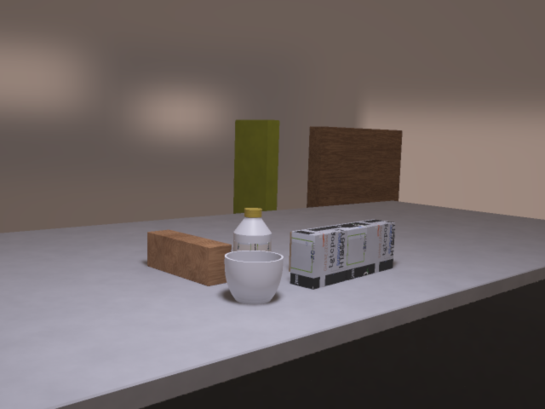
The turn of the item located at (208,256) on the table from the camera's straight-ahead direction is 44 deg.
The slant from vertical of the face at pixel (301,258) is 0 deg.
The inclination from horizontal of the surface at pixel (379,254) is 90 deg.
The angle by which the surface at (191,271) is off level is 90 deg.
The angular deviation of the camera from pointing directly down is 83 deg.
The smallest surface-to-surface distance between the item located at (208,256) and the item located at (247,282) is 57 millimetres.
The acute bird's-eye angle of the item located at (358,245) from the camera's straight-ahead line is 43 deg.
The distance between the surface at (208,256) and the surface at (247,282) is 133 millimetres.
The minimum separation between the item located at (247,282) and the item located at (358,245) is 71 millimetres.
